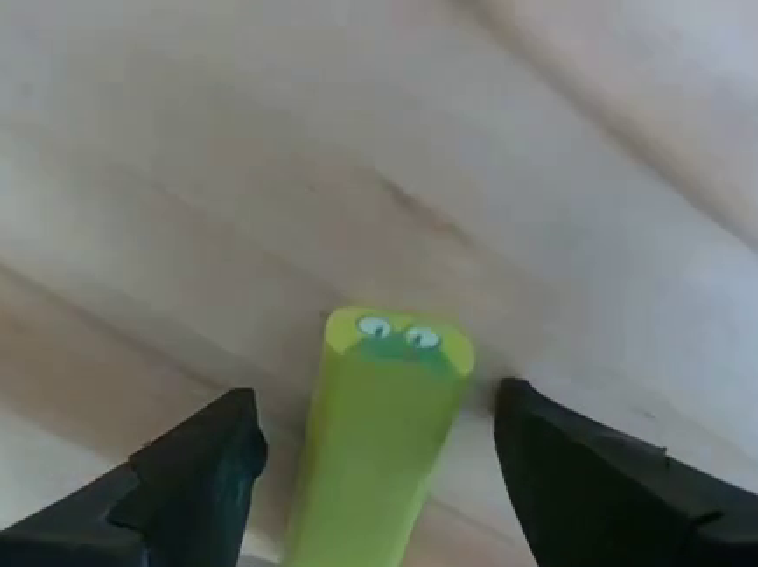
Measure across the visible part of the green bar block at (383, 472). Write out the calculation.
Real size ≈ 2.4 cm
Endpoints: (302, 457), (428, 481)
Apparent size = √((428 − 302)² + (481 − 457)²) = 128 px
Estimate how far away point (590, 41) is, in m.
0.074
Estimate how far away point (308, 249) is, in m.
0.094
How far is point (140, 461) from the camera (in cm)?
7.4
